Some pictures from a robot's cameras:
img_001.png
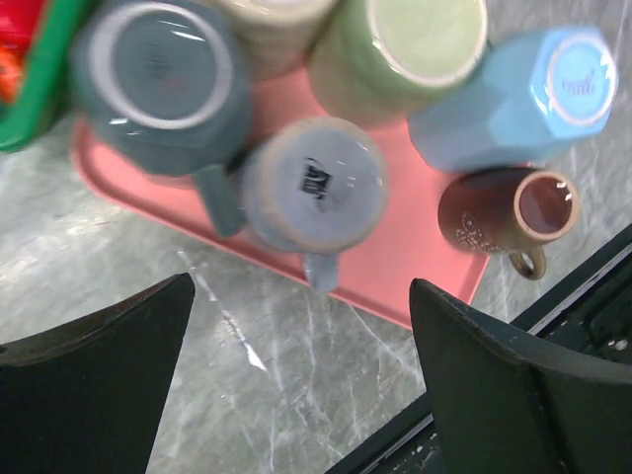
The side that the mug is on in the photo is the right.
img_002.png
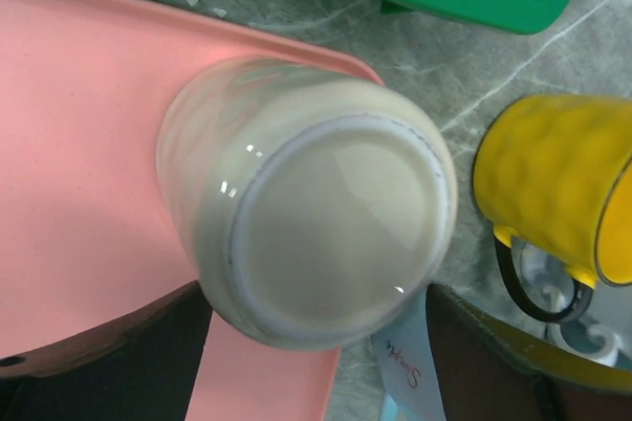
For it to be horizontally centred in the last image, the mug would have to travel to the left.
